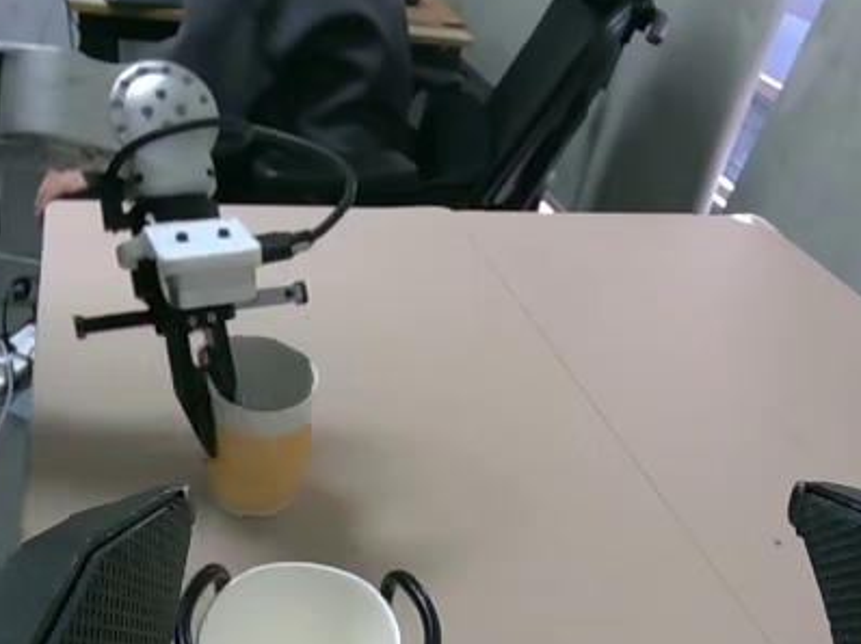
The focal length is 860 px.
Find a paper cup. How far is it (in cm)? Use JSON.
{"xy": [258, 467], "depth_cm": 47.2}
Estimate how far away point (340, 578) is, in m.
0.322
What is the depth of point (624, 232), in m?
0.889
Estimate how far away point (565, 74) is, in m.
1.146
